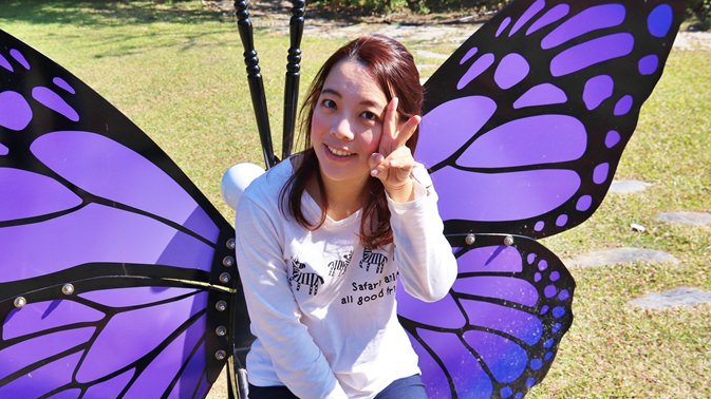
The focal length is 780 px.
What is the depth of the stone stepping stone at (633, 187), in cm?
398.2
